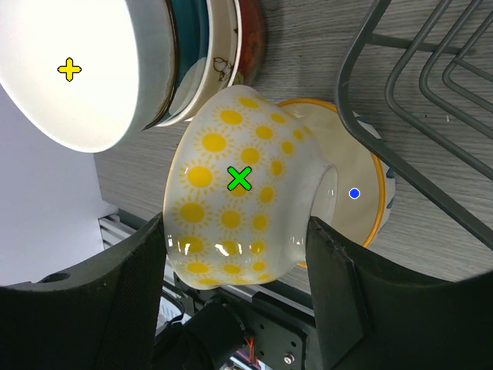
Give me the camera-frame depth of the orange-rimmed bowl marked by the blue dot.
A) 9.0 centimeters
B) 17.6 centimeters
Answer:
B
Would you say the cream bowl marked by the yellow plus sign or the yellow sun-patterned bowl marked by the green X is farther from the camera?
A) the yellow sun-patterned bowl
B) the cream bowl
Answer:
B
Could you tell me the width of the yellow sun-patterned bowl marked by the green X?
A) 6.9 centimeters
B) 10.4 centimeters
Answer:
A
